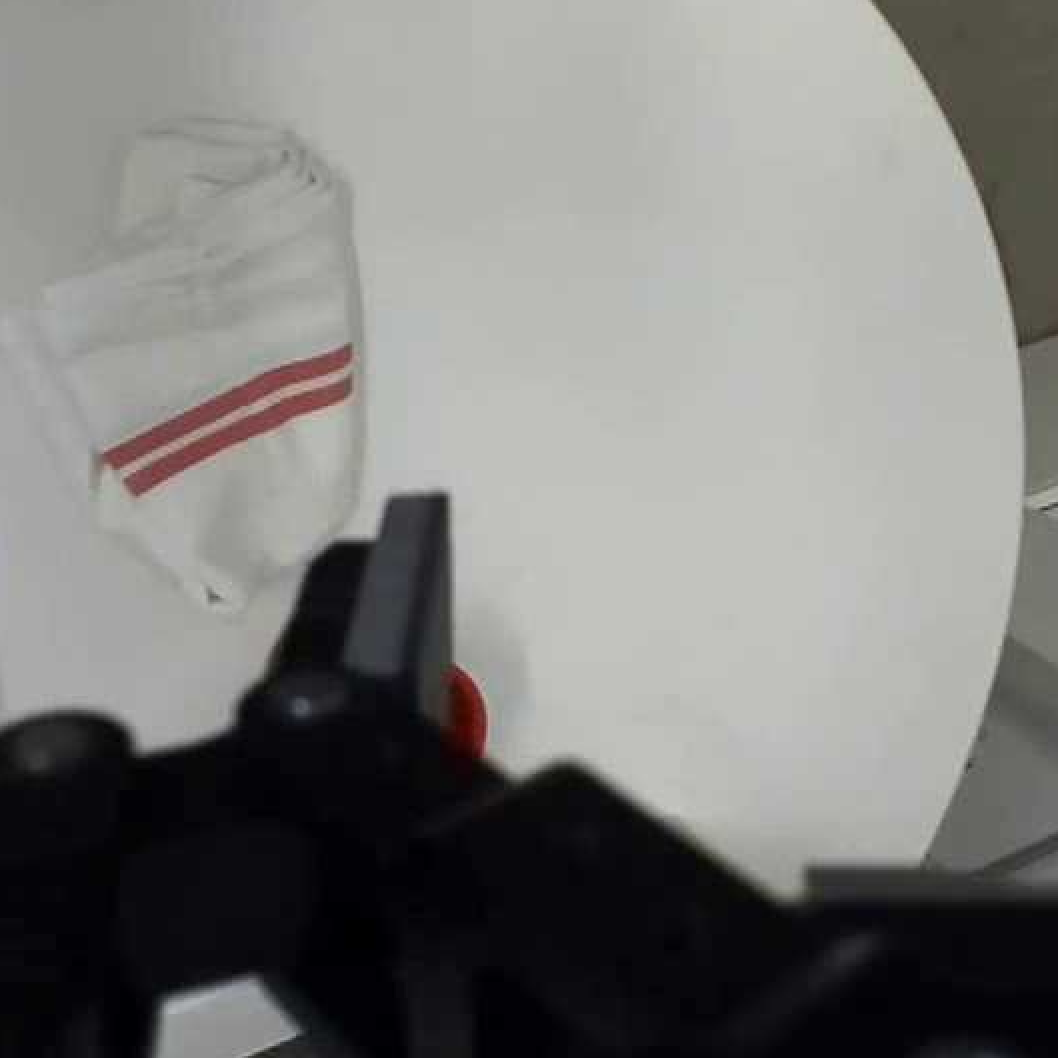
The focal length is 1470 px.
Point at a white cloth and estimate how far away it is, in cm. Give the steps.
Pixel: (191, 347)
Edge pixels: (99, 521), (345, 193)
Span in the image = sqrt((345 - 99)**2 + (521 - 193)**2) = 410 px
True span ~ 18.9 cm
Distance from the camera = focal length * true span / span in the image = 1470 * 18.9 / 410 = 67.8 cm
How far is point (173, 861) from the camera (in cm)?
10.7
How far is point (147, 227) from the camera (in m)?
0.658
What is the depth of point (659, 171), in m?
0.734
